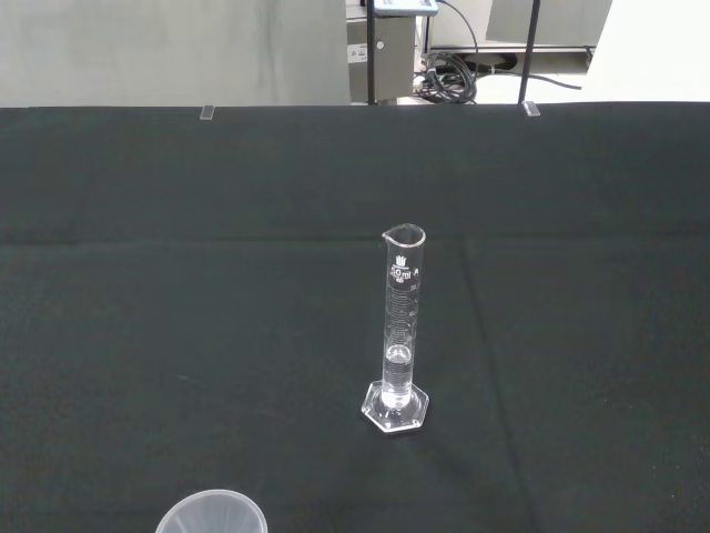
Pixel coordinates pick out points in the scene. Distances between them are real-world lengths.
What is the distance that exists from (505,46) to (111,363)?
2.480 m

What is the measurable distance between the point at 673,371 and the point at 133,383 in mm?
512

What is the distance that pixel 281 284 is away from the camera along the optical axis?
29.24 inches

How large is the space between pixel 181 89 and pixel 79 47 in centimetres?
29.3

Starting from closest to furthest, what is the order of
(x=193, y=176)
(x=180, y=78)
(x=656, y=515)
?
(x=656, y=515) → (x=193, y=176) → (x=180, y=78)

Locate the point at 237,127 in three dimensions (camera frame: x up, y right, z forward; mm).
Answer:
(209, -178, 1009)

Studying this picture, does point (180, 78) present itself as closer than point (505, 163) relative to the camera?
No

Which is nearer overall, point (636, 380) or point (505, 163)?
point (636, 380)

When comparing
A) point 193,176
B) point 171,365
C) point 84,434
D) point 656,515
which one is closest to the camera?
point 656,515

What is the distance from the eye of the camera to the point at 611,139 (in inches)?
39.02

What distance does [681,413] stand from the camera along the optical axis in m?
0.617

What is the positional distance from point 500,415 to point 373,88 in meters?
1.518

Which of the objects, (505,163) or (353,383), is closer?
(353,383)

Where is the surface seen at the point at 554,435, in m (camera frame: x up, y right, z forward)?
(-0.147, 0.171, 0.597)

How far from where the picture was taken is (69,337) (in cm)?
68.1

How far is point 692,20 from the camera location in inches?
62.61

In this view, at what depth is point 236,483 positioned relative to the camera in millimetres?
558

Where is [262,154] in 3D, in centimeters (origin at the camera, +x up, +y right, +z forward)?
(15.8, -13.4, 95.0)

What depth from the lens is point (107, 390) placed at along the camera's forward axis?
0.630 metres

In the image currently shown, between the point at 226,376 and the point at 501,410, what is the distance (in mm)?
257

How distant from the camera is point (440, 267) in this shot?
76.9 cm

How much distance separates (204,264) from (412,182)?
30.0 cm

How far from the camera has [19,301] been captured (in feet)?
2.359
